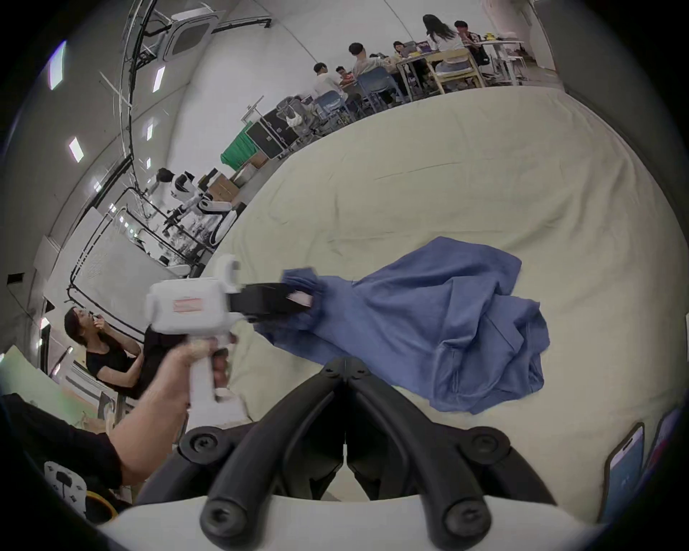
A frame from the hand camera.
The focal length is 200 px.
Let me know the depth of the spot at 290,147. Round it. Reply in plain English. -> From the lens, the spot at 290,147 is about 4.7 m away.
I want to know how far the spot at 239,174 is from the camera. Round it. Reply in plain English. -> In camera coordinates, the spot at 239,174 has a depth of 6.3 m.
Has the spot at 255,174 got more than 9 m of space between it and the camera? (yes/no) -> no
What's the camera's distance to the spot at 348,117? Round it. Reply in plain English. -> The camera is separated from the spot at 348,117 by 2.8 m.
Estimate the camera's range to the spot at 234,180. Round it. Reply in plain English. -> The estimated depth of the spot at 234,180 from the camera is 6.3 m.
